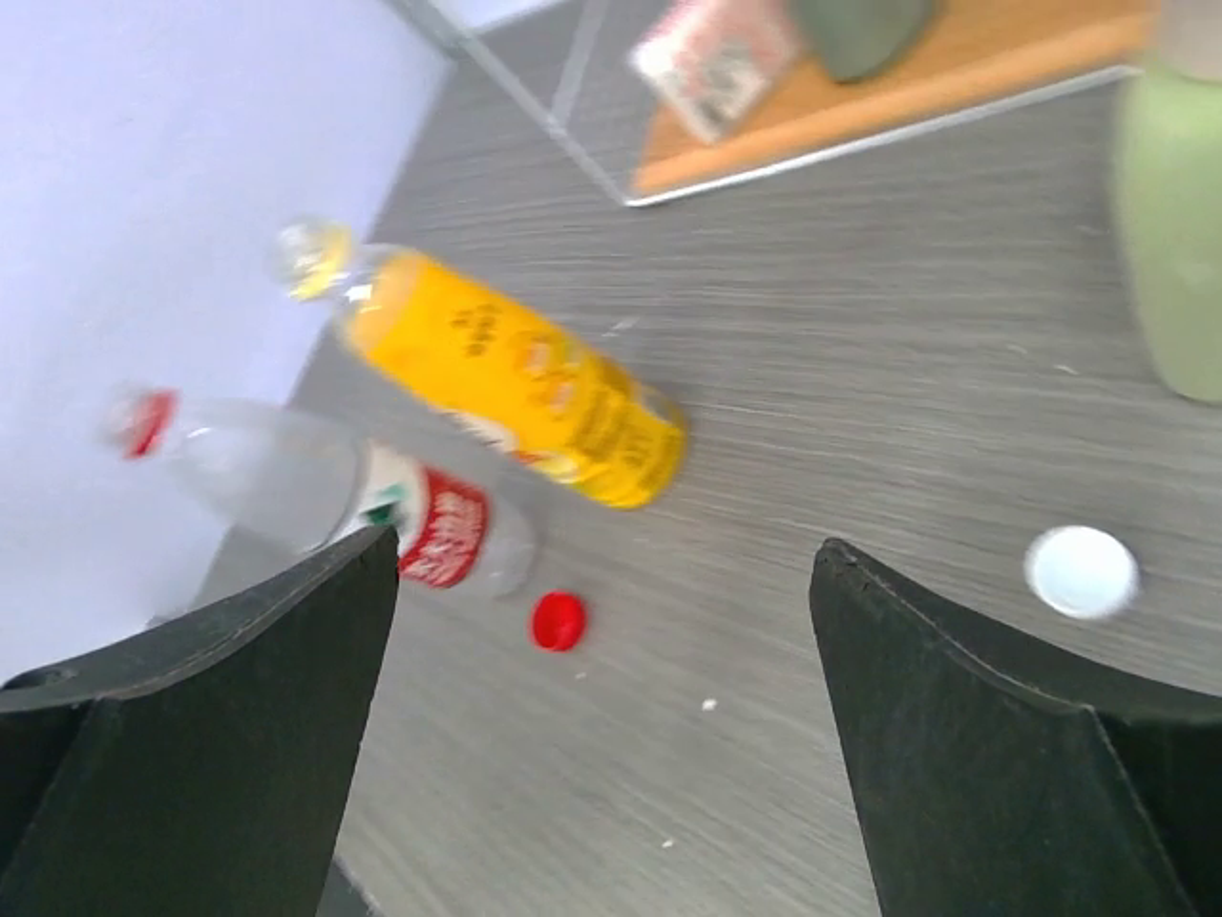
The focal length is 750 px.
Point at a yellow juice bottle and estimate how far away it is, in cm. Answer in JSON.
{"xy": [485, 362], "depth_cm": 31.0}
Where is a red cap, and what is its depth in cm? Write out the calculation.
Position in the image: (558, 621)
Endpoints: (558, 593), (558, 650)
Size in the image = 650 - 593 = 57 px
True size: about 3.0 cm
Depth = focal length * true size / size in the image = 750 * 3.0 / 57 = 39.5 cm
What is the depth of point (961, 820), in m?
0.083
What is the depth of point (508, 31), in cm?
74.3
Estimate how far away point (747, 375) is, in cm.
39.4
